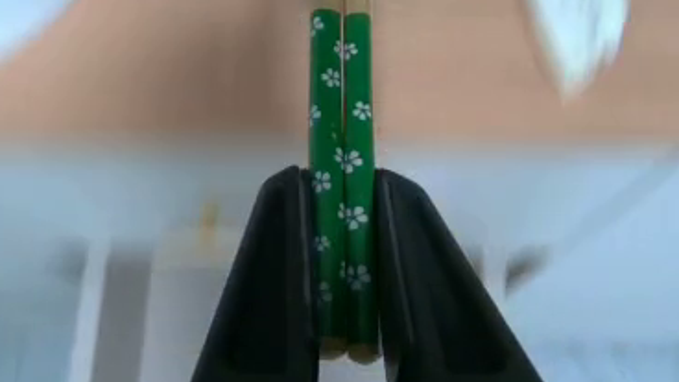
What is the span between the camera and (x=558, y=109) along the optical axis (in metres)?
0.256

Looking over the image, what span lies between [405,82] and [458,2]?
50 mm

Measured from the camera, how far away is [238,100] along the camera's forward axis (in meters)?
0.255

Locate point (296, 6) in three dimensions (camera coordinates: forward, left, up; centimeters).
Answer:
(27.5, 2.0, 8.4)

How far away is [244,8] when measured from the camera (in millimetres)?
274

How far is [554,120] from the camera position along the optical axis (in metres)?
0.254

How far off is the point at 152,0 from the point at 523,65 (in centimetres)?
16.7

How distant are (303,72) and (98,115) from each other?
8.9 cm

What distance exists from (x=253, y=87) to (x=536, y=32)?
12.4 cm

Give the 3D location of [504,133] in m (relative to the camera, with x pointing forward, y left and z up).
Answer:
(0.251, -0.066, 0.023)

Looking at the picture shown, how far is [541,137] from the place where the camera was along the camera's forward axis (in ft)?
0.823

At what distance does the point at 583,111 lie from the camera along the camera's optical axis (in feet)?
0.840

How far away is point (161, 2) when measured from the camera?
271 millimetres

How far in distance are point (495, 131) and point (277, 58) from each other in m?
0.097

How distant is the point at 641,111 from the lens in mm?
258

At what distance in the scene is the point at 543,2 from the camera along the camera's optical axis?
0.884ft

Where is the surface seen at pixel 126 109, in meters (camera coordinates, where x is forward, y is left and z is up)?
(0.251, 0.091, 0.035)
